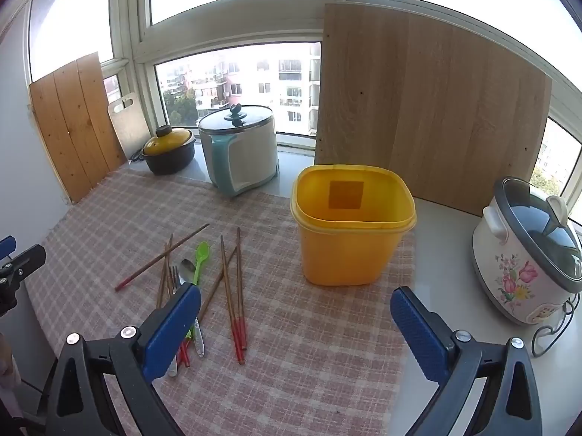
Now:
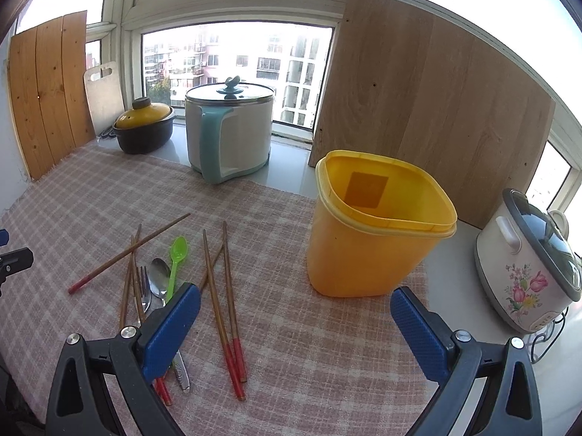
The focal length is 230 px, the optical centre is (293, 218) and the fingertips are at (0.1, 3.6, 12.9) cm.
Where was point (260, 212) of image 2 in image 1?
[268, 218]
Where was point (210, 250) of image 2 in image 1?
[226, 251]
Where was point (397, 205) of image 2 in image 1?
[376, 204]
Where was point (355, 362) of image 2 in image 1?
[336, 340]
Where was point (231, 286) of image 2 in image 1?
[241, 278]
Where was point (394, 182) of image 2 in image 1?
[370, 185]
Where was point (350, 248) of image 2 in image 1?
[318, 244]
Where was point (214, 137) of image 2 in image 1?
[224, 160]
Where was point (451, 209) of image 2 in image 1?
[412, 206]
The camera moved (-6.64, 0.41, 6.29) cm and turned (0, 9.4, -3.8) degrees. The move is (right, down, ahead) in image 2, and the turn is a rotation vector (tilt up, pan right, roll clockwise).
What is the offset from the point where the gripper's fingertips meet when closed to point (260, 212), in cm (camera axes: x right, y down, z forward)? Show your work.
Match in image 1: (268, 218)
Lens distortion: small
With the camera's turn undone = (268, 218) rotated by (0, -9.4, 3.8) degrees = (229, 215)
Parallax in x = 229 - 260 = -31 px
Pixels from centre = 229 - 293 = -64 px
Depth = (focal length * move right - pixels from centre * move ahead) / parallax = (230 * (-6.64) - (-64) * 6.29) / (-31) = (-1527.2 - (-402.56)) / (-31) = -1124.64 / (-31) = 36.3 cm
Right of the camera = (x - centre x) * depth / focal length = (260 - 293) * 36.3 / 230 = -5.2 cm
Down from the camera = (y - centre y) * depth / focal length = (212 - 218) * 36.3 / 230 = -0.9 cm
Offset = (right, down, depth) - fingertips = (-5.2, -0.9, 36.3) - (0.1, 3.6, 12.9) = (-5.3, -4.5, 23.4) cm
Would closing now pinch that exact spot? no
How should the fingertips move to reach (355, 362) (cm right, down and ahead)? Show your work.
Match in image 1: (336, 340)
Lens distortion: too large to triangulate
Depth: about 20.7 cm
Right of the camera: about 6.7 cm
Down from the camera: about 15.7 cm
Offset = (right, down, depth) - fingertips = (6.7, 15.7, 20.7) - (0.1, 3.6, 12.9) = (6.6, 12.1, 7.8) cm
Would closing now pinch that exact spot? no
